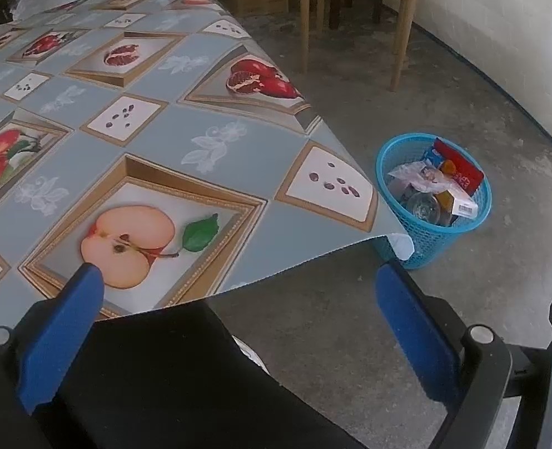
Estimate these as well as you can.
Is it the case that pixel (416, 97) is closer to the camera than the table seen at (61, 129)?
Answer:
no
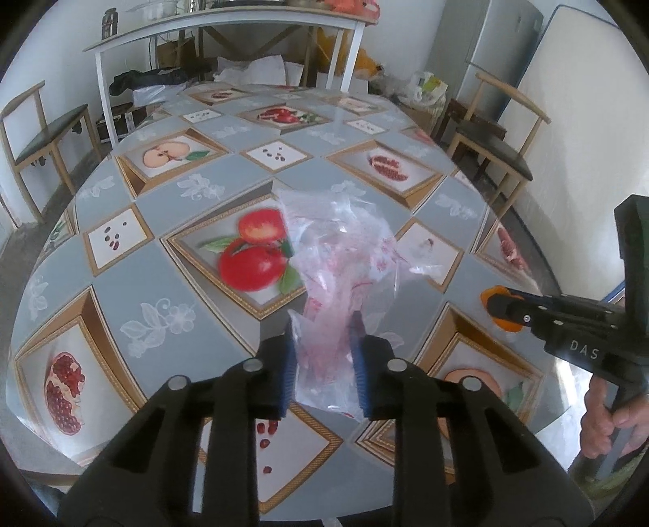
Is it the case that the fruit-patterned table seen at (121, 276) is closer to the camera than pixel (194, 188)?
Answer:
yes
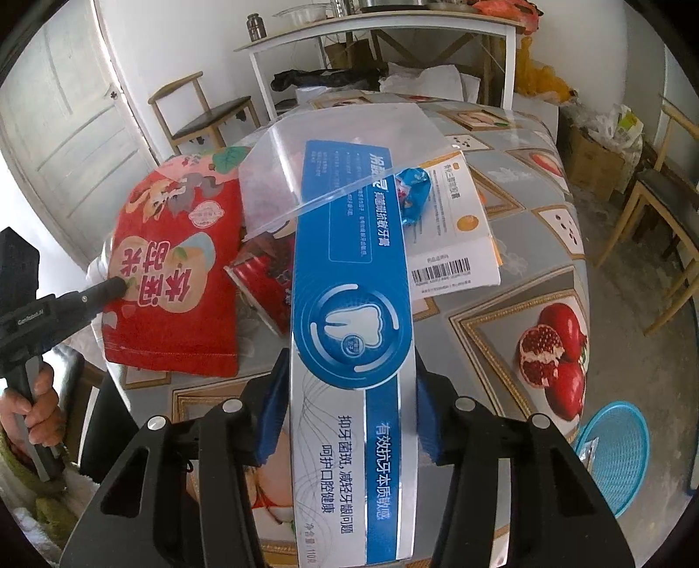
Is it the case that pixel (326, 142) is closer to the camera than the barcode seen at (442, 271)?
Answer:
yes
